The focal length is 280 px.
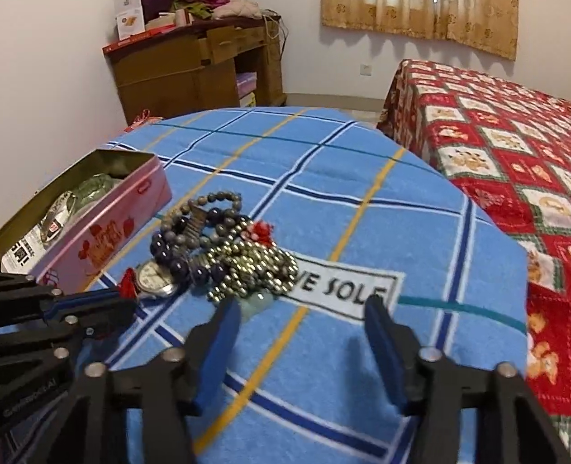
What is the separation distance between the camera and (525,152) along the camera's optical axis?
0.938ft

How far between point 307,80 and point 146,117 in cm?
138.1

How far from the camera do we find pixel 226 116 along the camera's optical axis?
15.36 inches

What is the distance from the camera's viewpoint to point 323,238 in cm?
19.2

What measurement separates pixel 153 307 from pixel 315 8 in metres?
2.195

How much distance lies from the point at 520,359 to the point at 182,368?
0.147 meters

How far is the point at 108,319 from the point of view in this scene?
13.0 centimetres

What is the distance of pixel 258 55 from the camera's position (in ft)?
5.210

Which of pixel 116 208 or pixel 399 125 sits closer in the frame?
pixel 116 208

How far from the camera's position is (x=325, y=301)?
15.5 centimetres

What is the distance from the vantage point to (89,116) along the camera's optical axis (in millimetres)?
1038

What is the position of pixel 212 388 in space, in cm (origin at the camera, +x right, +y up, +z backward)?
(-2.4, -4.9, -7.6)

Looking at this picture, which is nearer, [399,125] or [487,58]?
[399,125]

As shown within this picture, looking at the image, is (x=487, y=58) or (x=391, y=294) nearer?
(x=391, y=294)

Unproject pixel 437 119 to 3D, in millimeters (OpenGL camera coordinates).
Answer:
(265, 198, -405)

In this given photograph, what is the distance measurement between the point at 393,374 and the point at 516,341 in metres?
0.084

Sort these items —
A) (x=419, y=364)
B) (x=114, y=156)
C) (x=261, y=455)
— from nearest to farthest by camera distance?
(x=419, y=364)
(x=261, y=455)
(x=114, y=156)

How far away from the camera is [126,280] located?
0.539 ft

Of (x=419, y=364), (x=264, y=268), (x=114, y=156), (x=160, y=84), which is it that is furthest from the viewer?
(x=160, y=84)

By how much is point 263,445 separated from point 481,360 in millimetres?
107

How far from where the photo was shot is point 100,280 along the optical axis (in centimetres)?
18.6

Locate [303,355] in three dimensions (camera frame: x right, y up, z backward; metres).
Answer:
(0.009, -0.063, -0.133)

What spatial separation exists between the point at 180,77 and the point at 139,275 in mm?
1196
